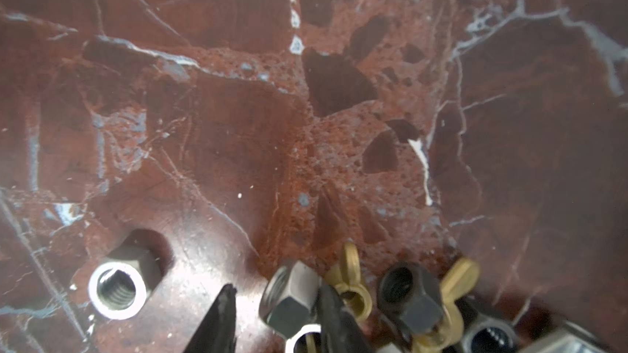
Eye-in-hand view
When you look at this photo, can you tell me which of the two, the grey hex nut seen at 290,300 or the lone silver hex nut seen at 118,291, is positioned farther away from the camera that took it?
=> The lone silver hex nut.
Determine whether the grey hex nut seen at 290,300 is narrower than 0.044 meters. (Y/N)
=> Y.
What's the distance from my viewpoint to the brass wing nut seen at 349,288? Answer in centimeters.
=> 9.7 centimeters.
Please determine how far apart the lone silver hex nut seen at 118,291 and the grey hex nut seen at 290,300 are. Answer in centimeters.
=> 7.6 centimeters.
